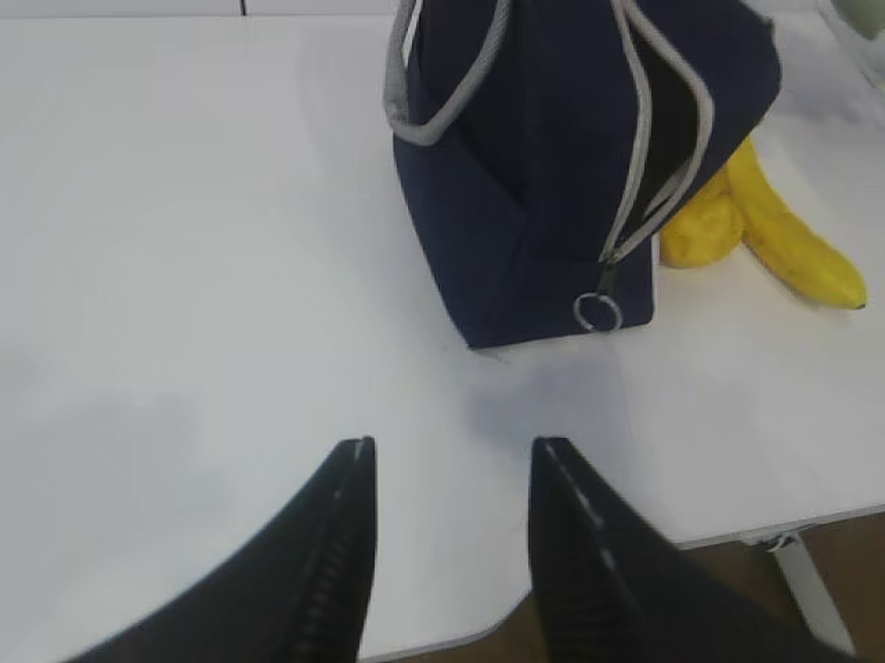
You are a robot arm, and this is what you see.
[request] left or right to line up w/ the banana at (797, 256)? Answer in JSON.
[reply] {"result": "right"}
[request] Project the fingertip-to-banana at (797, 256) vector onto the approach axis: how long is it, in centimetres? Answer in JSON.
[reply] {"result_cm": 36.8}
